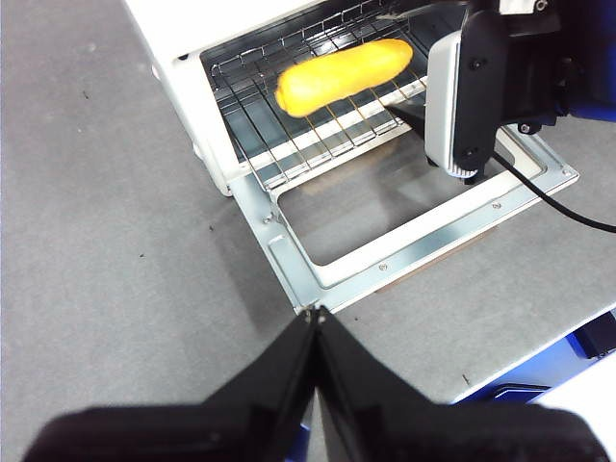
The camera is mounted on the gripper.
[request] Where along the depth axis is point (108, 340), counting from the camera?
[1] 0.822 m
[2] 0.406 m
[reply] [2]
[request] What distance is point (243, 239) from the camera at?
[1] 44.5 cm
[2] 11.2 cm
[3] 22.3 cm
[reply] [1]
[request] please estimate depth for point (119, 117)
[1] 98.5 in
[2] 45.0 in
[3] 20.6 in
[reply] [3]
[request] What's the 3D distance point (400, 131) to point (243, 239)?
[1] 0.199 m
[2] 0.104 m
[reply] [1]
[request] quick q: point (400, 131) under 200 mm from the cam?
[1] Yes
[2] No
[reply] [2]
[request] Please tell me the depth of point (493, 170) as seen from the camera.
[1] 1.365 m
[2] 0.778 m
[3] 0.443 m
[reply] [3]
